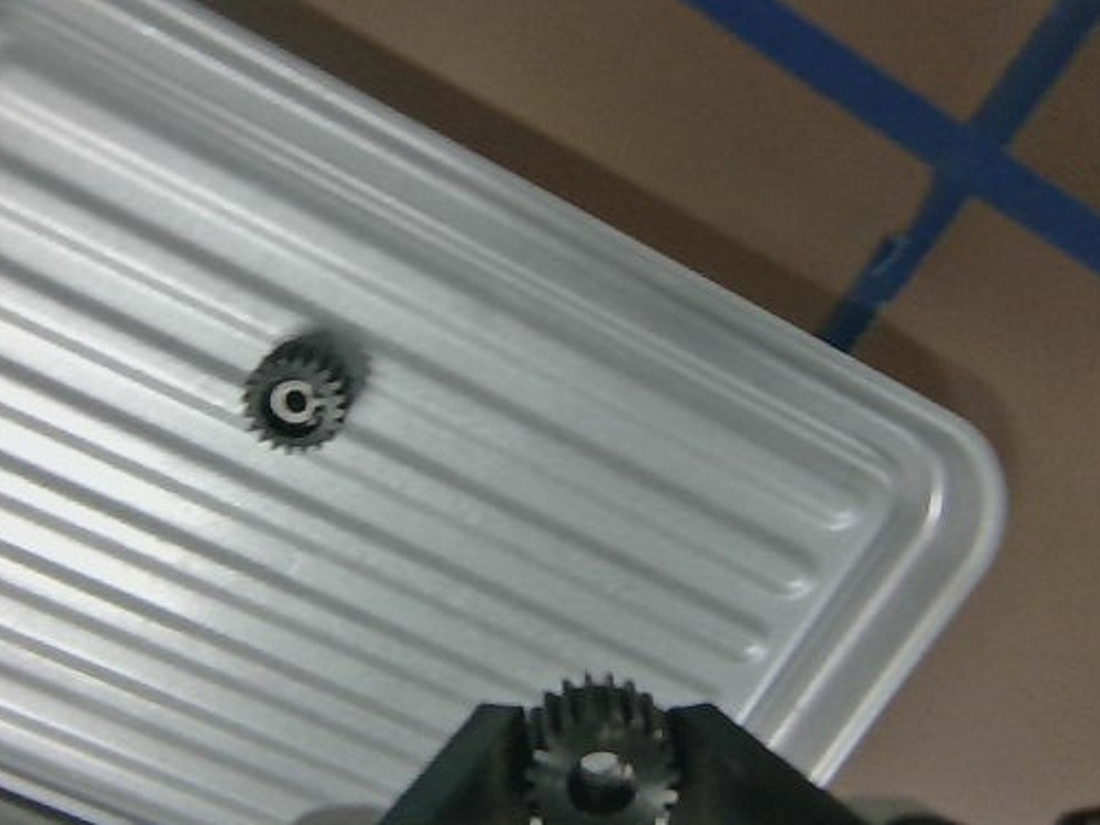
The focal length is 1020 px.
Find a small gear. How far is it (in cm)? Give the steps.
Position in the image: (300, 386)
Edges: (260, 436), (339, 356)
Size in pixels = √((339 - 260)² + (436 - 356)²) = 112 px
Real size ≈ 2.3 cm
Depth = focal length · real size / size in pixels = 1020 · 2.3 / 112 = 20.9 cm
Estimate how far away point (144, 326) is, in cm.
21.6
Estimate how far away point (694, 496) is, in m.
0.230
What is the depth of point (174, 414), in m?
0.222
